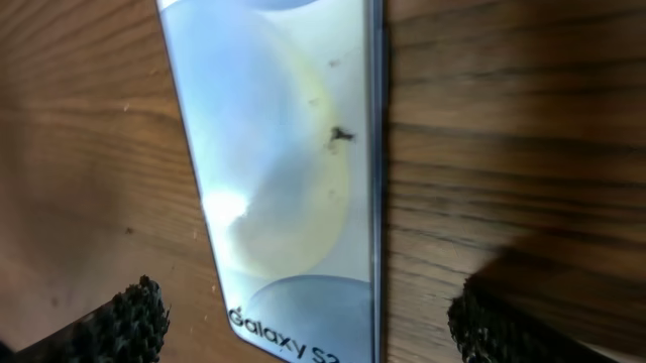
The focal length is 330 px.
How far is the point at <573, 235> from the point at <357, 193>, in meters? 0.054 meters
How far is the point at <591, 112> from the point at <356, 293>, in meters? 0.080 meters
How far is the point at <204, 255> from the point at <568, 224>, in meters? 0.143 meters
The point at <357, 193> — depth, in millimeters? 94 millimeters
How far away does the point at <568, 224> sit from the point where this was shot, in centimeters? 7.8 centimeters
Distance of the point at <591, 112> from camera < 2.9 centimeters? no
